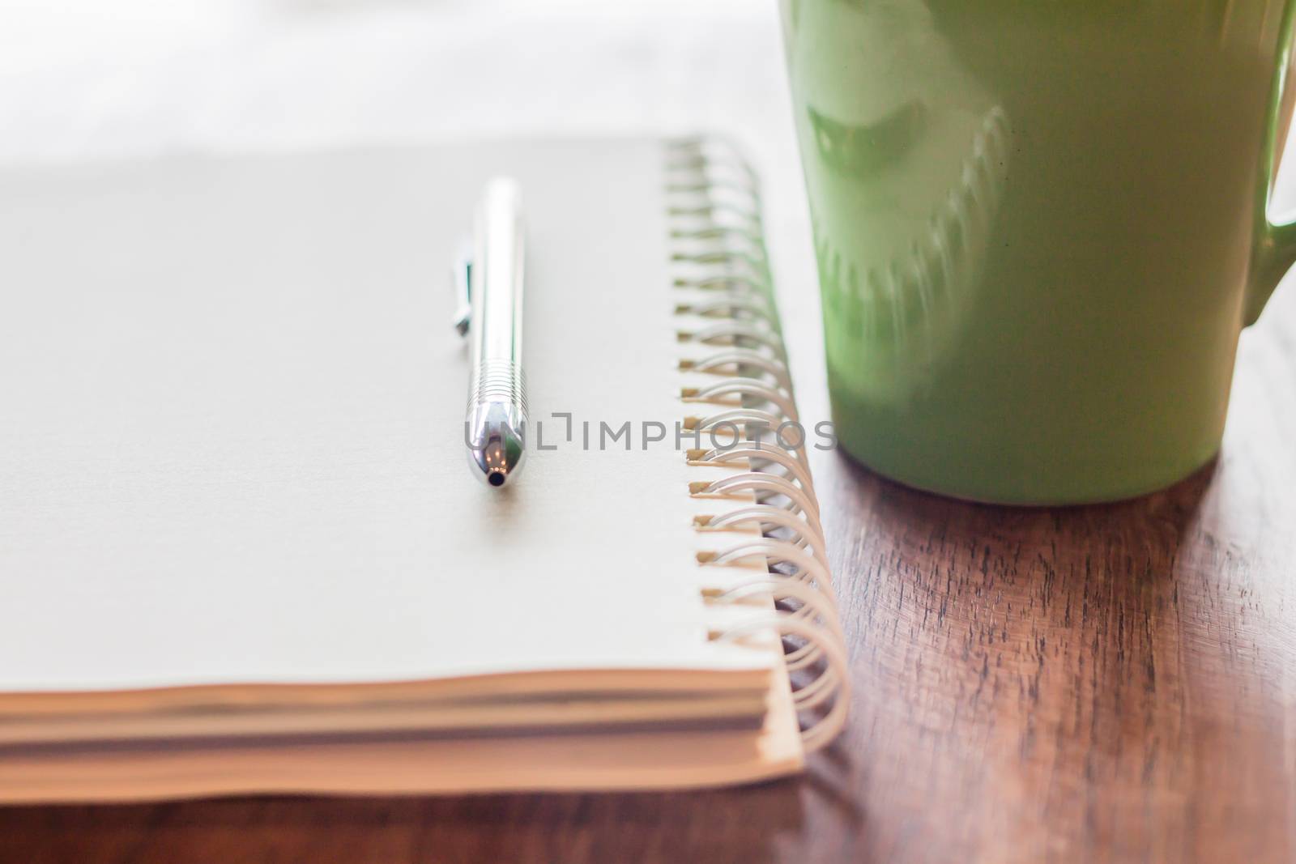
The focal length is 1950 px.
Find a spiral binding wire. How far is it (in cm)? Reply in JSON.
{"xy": [749, 433], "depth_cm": 37.9}
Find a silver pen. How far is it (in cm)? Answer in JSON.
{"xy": [494, 336], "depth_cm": 37.6}
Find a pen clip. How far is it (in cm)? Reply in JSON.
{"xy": [463, 287], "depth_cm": 40.4}
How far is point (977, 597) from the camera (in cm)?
35.3
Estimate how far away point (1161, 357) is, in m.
0.36
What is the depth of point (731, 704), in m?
0.30
